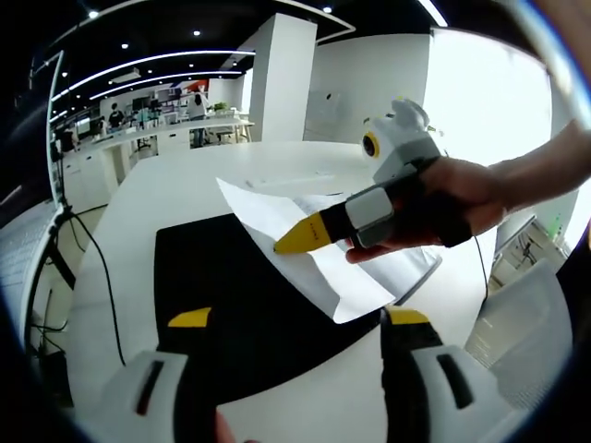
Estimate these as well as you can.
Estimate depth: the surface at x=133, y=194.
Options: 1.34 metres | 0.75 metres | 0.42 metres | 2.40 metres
0.42 metres

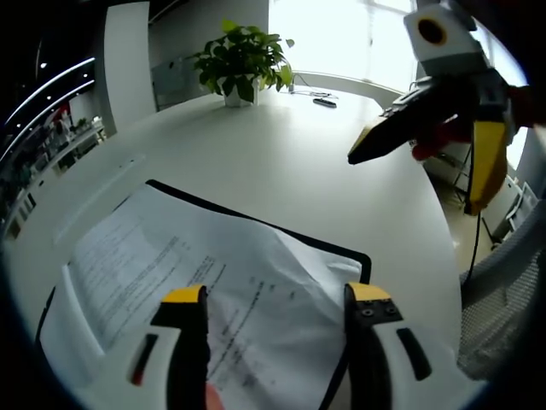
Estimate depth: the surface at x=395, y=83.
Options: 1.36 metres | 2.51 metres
1.36 metres

